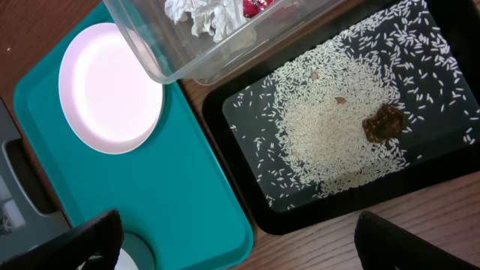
| end effector tip to the black tray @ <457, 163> distance | 28 cm |
| the plate @ <110, 94> offset from the jaw tips along pointing direction | 29 cm |
| the plate @ <110, 94> left or right of hand | Left |
